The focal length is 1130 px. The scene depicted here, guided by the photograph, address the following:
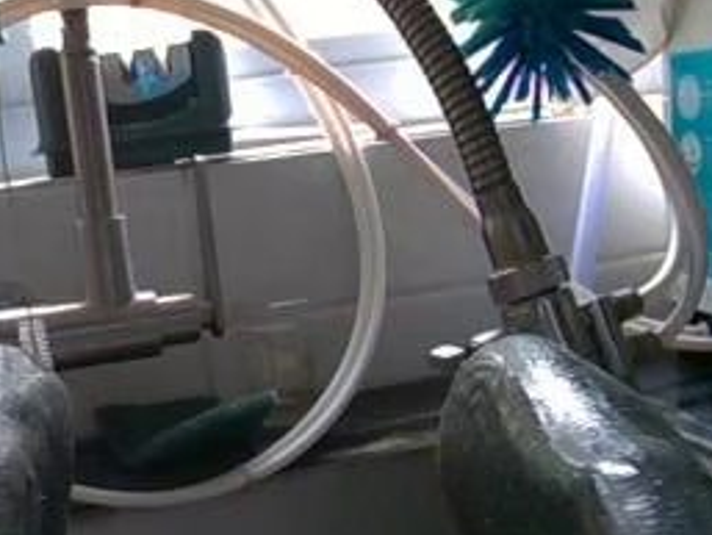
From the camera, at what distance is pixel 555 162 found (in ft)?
1.799

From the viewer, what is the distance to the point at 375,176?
0.545 m

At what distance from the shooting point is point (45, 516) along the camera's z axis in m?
0.083

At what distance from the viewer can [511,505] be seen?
86 mm

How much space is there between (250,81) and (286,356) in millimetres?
140

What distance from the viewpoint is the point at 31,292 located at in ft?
1.604

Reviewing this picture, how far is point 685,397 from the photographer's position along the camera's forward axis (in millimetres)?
479

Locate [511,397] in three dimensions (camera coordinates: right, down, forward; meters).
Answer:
(0.013, 0.011, 0.094)

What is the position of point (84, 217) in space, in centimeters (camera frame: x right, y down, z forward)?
(-11.7, -2.1, 46.2)

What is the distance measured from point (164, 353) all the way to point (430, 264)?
0.145 meters

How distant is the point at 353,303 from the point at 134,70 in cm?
15.1

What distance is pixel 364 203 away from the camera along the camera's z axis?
0.535 m

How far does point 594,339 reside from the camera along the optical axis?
1.179 feet

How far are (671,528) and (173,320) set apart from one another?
414mm

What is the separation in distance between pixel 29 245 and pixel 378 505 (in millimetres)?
200

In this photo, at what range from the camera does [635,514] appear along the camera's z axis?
72mm

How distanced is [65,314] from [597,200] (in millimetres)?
257

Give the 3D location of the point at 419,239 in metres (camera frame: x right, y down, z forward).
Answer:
(0.029, -0.013, 0.551)
